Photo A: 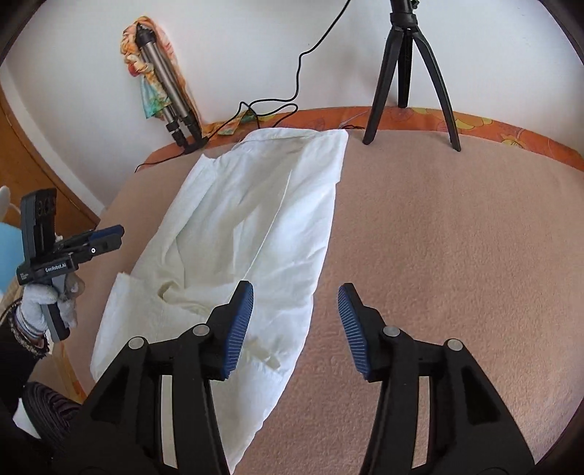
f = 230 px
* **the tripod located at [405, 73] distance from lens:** 225 mm
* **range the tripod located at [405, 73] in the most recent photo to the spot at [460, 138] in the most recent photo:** 117 mm
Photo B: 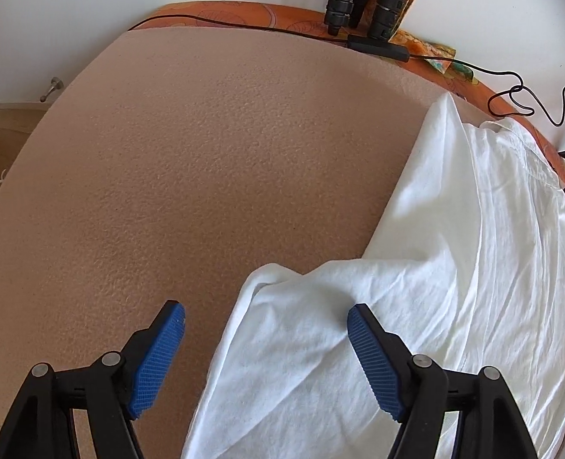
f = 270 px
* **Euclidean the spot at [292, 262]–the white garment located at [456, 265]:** 105 mm
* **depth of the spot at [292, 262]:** 155 mm
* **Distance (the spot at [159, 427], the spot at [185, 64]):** 291 mm
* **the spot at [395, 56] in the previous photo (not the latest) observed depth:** 175 mm
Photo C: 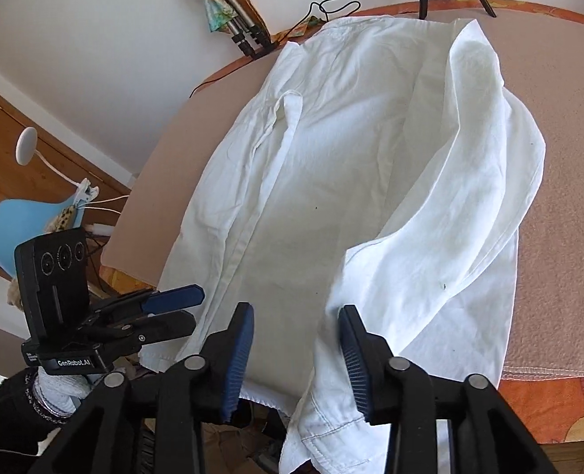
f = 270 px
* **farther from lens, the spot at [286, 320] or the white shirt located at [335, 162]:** The white shirt located at [335, 162]
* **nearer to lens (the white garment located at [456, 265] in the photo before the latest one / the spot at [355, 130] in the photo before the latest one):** The white garment located at [456, 265] in the photo before the latest one
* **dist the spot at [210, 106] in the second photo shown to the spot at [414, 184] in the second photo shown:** 160 mm
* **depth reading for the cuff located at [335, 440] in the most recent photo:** 110 mm
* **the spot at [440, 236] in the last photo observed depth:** 139 mm
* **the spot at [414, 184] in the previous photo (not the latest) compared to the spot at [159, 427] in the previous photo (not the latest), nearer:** The spot at [159, 427] in the previous photo (not the latest)
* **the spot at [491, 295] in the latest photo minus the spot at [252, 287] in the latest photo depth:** -102 mm
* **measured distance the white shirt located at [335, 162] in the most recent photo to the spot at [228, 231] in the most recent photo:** 124 mm
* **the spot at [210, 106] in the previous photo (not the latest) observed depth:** 190 mm
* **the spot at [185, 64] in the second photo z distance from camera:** 208 mm
